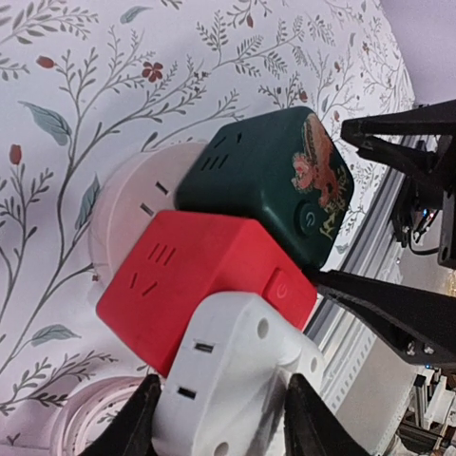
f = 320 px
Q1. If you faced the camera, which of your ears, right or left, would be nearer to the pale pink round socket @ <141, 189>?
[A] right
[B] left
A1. A

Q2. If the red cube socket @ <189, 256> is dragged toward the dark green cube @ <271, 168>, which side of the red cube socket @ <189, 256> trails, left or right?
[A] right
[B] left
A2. B

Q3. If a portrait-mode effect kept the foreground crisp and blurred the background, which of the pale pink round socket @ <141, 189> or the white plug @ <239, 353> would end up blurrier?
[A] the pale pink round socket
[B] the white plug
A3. A

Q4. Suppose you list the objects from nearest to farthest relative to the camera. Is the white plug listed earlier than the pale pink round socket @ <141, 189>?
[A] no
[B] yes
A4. B

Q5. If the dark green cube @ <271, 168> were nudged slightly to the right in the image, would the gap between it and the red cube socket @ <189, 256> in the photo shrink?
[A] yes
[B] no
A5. B

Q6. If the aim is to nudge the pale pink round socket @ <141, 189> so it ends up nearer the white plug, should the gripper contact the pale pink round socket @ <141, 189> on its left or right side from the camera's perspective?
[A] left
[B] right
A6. A

